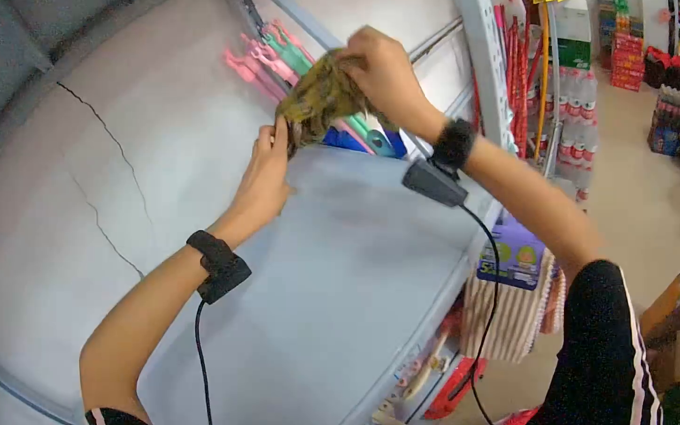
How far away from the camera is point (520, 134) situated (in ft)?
3.671

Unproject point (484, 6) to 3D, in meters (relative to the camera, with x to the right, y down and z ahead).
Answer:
(0.157, -0.224, 0.226)

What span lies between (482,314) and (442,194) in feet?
1.059

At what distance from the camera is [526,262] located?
1.295 ft

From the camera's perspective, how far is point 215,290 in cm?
29.4

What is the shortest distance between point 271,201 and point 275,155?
0.060m

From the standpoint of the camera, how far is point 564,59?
99.7 centimetres

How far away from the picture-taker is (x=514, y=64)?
42.39 inches

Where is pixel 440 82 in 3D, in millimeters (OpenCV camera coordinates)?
(473, -611, 1203)

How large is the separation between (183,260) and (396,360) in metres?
0.248

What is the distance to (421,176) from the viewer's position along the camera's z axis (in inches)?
11.46

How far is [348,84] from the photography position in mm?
342

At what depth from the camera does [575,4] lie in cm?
72.5

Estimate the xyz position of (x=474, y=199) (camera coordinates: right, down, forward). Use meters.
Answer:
(0.192, -0.017, 0.379)

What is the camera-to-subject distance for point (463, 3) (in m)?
0.228

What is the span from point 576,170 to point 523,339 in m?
1.529
